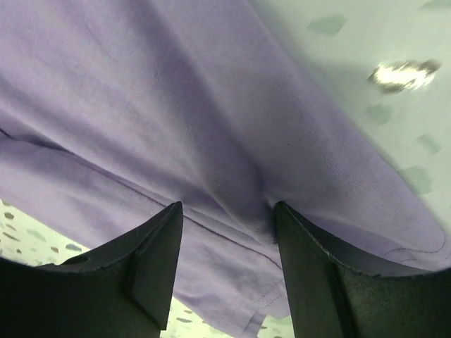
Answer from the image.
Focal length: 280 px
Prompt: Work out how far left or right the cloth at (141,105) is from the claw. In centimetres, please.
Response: From here, 3.8 centimetres to the left.

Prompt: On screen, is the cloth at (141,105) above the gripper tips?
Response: Yes.

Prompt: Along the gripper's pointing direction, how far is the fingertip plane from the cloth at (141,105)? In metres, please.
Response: 0.020 metres in the pointing direction.

